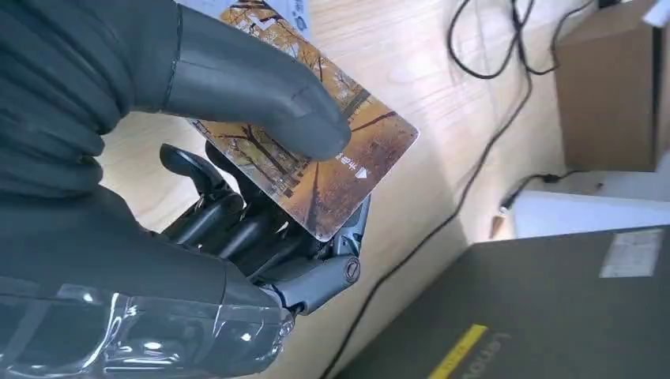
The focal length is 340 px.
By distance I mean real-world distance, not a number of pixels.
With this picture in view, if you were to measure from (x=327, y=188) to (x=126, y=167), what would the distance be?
0.158 m

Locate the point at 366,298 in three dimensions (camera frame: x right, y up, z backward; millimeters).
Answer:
(31, -107, -342)

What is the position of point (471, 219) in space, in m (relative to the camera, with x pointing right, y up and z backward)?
(0.173, -0.036, -0.434)

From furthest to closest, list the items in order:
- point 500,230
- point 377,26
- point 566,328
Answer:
1. point 500,230
2. point 377,26
3. point 566,328

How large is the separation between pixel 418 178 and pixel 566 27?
394mm

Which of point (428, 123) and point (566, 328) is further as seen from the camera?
point (428, 123)

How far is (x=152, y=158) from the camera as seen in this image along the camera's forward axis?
0.730 feet

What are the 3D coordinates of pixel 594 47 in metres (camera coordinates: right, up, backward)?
(0.361, 0.202, -0.472)

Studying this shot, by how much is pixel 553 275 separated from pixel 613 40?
380 millimetres

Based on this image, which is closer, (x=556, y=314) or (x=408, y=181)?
(x=556, y=314)

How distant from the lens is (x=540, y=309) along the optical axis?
24.7 centimetres

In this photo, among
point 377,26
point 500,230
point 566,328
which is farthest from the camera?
point 500,230

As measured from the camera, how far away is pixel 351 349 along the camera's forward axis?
1.082 feet

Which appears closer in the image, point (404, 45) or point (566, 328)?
point (566, 328)

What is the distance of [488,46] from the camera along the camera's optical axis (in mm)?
423

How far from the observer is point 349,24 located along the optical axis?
0.295 m

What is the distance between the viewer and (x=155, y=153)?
223 mm

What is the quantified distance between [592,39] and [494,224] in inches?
11.49

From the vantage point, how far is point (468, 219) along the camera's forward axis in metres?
0.429

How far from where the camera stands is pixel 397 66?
336 millimetres

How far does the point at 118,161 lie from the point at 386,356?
25.9cm

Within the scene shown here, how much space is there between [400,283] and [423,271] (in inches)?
1.46

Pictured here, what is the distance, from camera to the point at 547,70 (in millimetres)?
512
